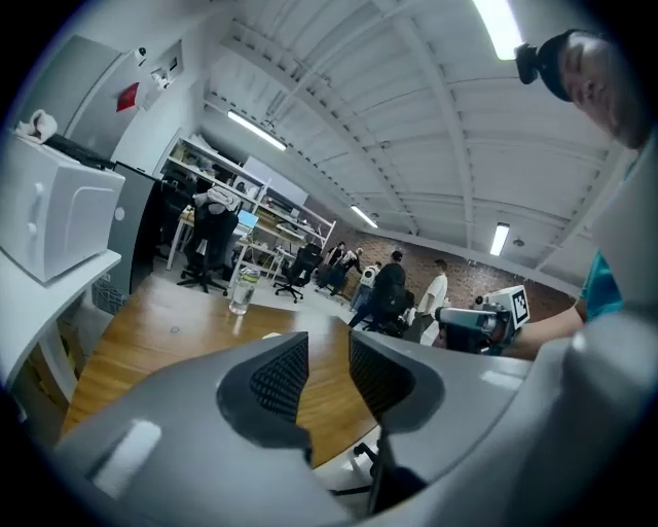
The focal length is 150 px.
- When you look at this picture and think about how far things are from the camera, which would you say is nearer, pixel column 282, row 357 or pixel column 429, row 391?
- pixel column 429, row 391
- Range to pixel column 241, row 367? [cm] Round it.
- 5 cm
- From the camera, how far is pixel column 430, row 381? [cm] Round it.
- 4 cm
- Report the depth value at pixel column 371, row 359. [cm] Round it.
- 8 cm
- What's the z-distance of pixel column 242, row 363 from the camera? [cm] Round it.
- 5 cm
- Could you estimate how far pixel column 375, row 388 is from the camera? [cm] Round it.
- 7 cm
- Report the point-to-point distance between pixel column 241, row 367 and pixel column 375, row 388. [cm] Round it.
- 7 cm
